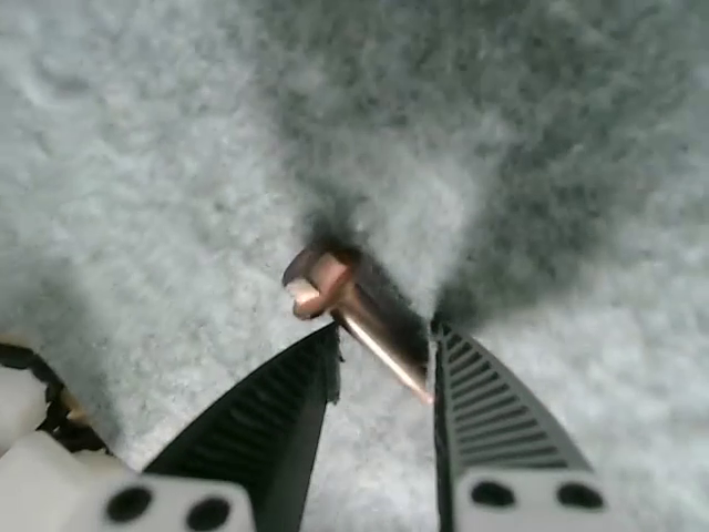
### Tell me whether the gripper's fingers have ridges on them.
Yes, the gripper's dark fingers have ridges on them.

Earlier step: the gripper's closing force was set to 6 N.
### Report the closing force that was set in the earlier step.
The closing force was set to 6 N.

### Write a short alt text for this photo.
A two-fingered gripper reaches toward a copper-coloured bolt on a mottled grey surface.

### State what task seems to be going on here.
The gripper seems to be picking up a copper-coloured bolt from a grey surface.

### How far into the scene is the bolt @ (345, 307), counting from the camera? Answer in a sentence.
The distance between the lens and the bolt @ (345, 307) is 4.7 inches.

